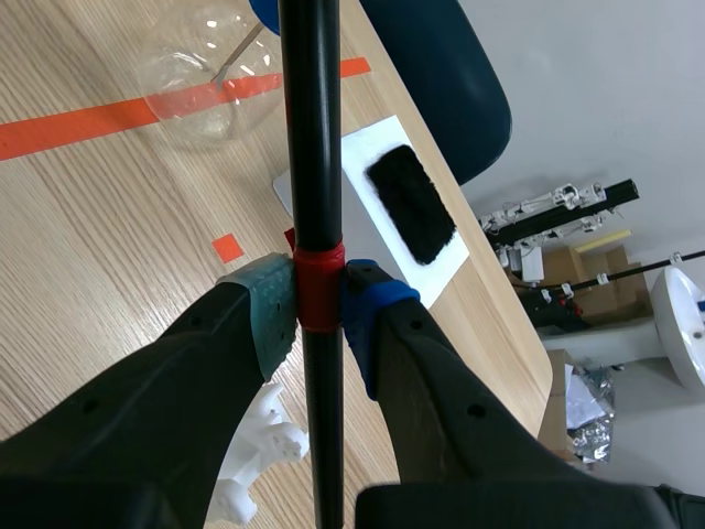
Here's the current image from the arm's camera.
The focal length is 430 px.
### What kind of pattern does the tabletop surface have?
Light wood grain

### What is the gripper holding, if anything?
The gripper is holding a black rod with a red band around it.

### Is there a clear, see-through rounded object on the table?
Yes, there is.

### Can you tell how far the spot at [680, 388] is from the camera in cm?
201.3 centimetres

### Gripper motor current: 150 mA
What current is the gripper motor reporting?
150 mA

